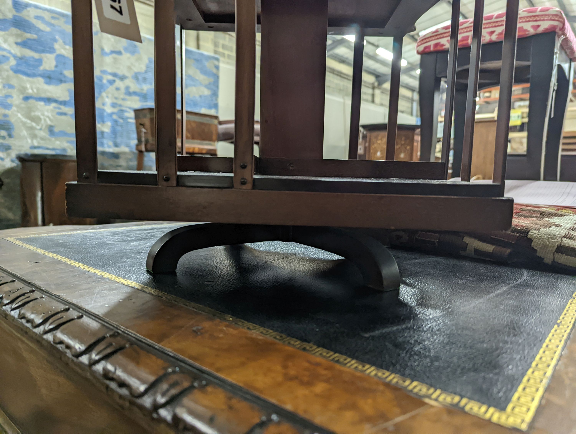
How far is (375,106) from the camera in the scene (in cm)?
898

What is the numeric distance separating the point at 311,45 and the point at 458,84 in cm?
174

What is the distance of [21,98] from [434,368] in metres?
3.40

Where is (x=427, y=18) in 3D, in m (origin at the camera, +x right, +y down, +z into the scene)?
(2.68, -3.80, 6.66)

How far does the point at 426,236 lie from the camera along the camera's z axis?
1.09 m

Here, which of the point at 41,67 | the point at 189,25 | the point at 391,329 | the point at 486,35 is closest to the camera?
the point at 391,329

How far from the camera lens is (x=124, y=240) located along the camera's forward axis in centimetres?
120

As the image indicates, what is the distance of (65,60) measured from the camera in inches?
115

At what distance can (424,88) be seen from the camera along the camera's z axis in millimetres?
2080

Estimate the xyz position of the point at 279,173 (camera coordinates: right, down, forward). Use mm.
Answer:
(-21, -109, 869)

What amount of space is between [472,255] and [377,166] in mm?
401

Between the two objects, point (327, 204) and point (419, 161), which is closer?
point (327, 204)

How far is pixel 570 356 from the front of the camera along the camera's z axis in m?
0.43

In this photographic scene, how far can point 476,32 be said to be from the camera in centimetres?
61

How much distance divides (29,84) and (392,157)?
9.69 ft

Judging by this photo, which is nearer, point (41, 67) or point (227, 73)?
point (41, 67)

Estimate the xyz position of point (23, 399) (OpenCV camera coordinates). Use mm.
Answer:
(-480, 331, 630)

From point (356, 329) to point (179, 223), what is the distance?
1.42 meters

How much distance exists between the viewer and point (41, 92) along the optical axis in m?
2.81

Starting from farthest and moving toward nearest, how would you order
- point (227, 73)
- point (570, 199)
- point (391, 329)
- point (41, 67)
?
point (227, 73) → point (41, 67) → point (570, 199) → point (391, 329)

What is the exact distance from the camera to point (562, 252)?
0.85 metres

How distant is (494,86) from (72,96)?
3.30 metres

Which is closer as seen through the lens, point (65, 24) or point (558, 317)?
point (558, 317)
